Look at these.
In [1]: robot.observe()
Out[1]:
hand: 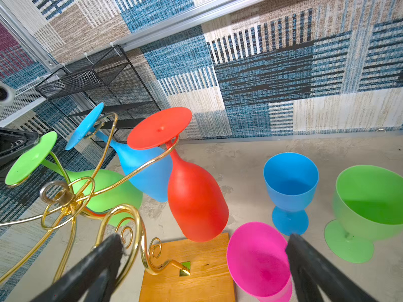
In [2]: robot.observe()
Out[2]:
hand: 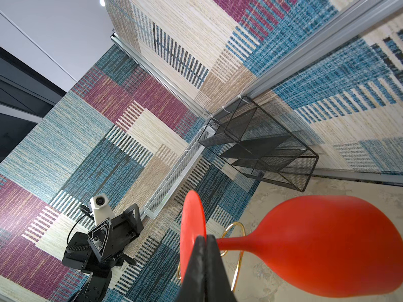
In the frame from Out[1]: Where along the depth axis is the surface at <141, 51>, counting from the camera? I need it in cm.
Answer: About 53.6cm from the camera.
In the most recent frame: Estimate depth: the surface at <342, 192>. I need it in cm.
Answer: 48.1cm or so.
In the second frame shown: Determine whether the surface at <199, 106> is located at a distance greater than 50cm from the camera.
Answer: yes
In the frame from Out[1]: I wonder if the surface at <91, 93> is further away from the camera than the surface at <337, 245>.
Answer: yes
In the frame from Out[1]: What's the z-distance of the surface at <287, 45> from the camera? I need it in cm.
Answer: 40.7cm from the camera.
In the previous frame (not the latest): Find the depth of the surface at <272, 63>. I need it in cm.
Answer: Looks like 44.5cm.
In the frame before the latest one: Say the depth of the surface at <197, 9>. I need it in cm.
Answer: Estimated at 36.9cm.
